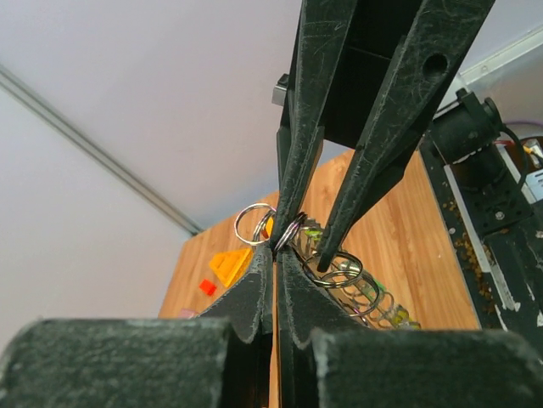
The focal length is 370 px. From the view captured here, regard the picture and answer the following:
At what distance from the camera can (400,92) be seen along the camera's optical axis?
4.98 inches

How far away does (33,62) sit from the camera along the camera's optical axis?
2.723 feet

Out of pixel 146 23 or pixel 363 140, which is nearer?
pixel 363 140

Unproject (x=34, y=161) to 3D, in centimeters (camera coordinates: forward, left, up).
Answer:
(84.7, 54.4, 9.6)

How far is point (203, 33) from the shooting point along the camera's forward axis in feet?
2.44

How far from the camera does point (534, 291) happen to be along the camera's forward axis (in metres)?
0.39

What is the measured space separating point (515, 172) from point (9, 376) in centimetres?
59.4

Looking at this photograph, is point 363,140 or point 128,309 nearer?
point 363,140

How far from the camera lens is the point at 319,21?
0.13 metres

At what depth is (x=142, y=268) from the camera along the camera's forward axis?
0.95 metres

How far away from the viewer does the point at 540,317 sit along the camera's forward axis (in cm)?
37.4

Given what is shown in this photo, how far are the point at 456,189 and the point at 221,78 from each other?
21.01 inches

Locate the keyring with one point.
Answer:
(346,283)

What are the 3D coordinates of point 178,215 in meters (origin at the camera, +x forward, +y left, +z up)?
(1.097, 0.276, -0.034)

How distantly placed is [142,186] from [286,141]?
3.051 feet

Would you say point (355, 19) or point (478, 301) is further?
point (478, 301)

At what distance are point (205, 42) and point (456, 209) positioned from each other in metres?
0.58

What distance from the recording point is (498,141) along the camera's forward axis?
0.54 metres
